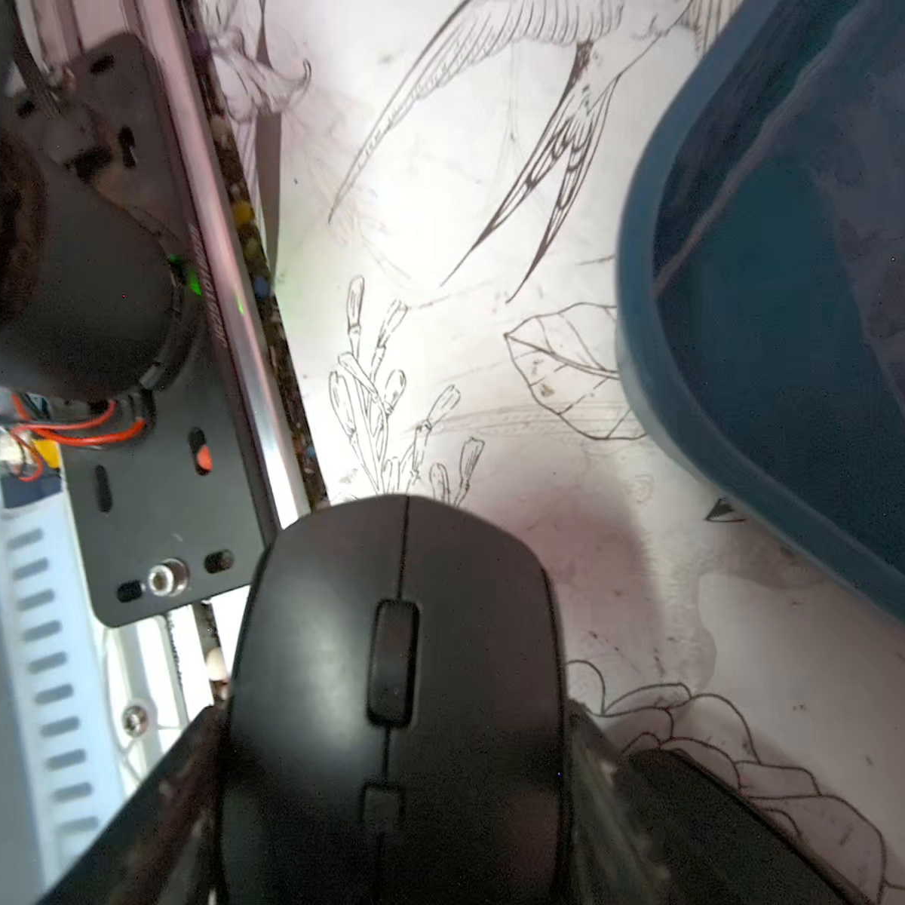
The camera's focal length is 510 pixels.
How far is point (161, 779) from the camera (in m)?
0.074
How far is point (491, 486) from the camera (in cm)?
16.0
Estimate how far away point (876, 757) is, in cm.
13.4
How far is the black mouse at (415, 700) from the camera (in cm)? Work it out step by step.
Real size ≈ 5.2 cm
Edges: (231, 700), (564, 700)
Size in pixels = 564 − 231 = 333 px
Distance from the camera = focal length × real size ÷ size in pixels = 510 × 5.2 ÷ 333 = 8.0 cm
